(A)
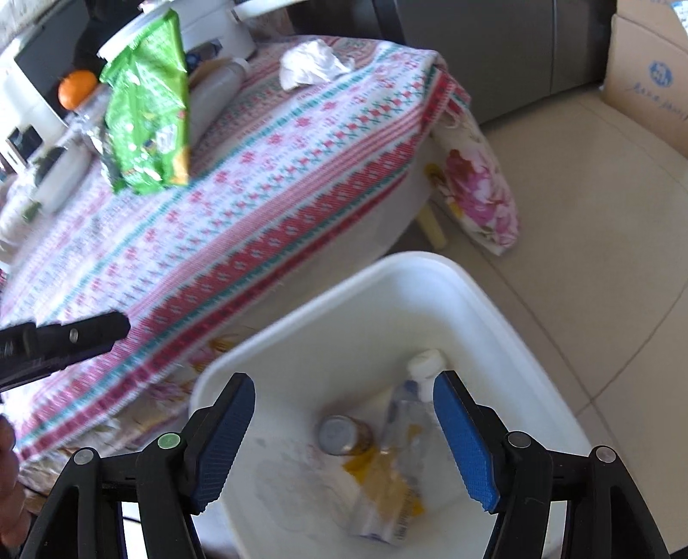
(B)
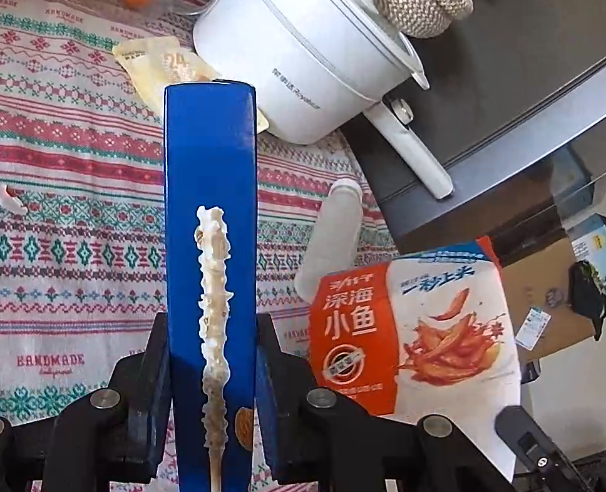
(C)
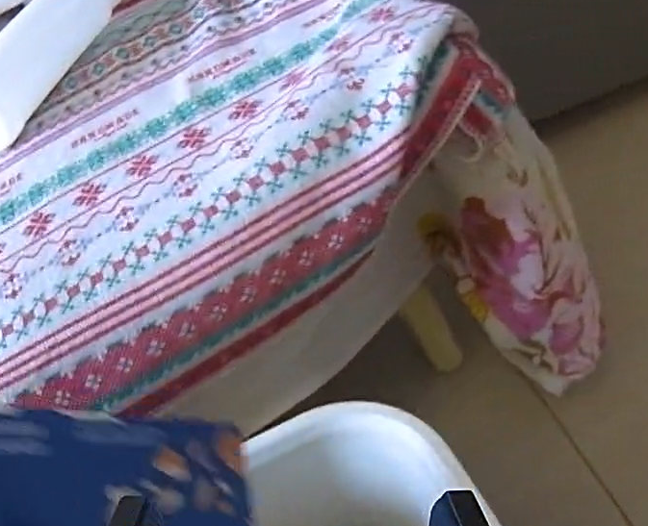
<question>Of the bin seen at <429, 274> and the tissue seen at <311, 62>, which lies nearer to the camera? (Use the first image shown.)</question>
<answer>the bin</answer>
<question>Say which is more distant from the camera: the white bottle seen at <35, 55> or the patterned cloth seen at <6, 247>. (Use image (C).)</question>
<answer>The white bottle is the more distant one.</answer>
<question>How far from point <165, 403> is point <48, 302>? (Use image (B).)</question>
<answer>Somewhere around 16.6 centimetres.</answer>
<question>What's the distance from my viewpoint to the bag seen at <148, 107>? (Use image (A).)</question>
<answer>The depth is 23.4 centimetres.</answer>
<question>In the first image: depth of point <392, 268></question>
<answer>It's about 22.0 centimetres away.</answer>
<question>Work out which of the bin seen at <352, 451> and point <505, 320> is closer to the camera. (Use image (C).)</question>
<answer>The bin seen at <352, 451> is in front.</answer>
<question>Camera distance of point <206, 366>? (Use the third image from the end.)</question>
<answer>I'd say 24.7 centimetres.</answer>
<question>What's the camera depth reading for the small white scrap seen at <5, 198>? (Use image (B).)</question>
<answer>Looks like 19.1 centimetres.</answer>
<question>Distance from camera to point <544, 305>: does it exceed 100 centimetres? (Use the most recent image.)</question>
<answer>no</answer>
